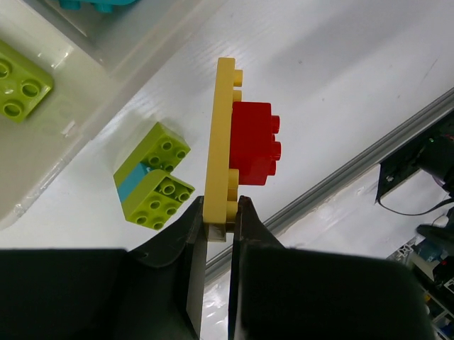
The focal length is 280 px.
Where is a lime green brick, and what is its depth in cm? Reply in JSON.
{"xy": [159, 194], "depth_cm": 20.6}
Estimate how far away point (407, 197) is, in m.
0.595
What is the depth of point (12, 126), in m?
0.168
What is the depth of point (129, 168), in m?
0.231
